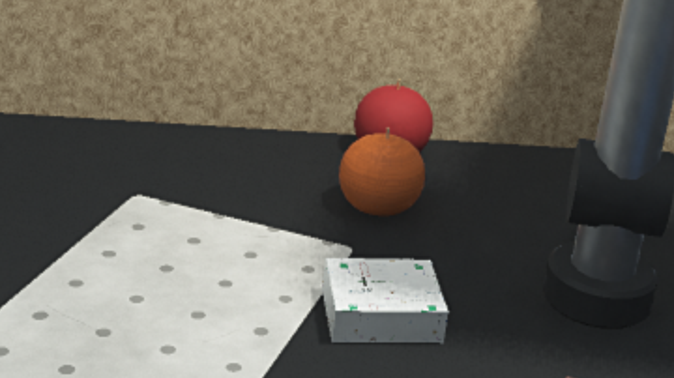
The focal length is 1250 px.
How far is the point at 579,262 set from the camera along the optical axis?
3.322 feet

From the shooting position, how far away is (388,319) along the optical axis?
0.95 meters

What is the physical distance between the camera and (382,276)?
3.247 feet

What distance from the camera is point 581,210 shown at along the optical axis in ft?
3.19

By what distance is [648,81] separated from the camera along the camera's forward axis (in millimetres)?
920
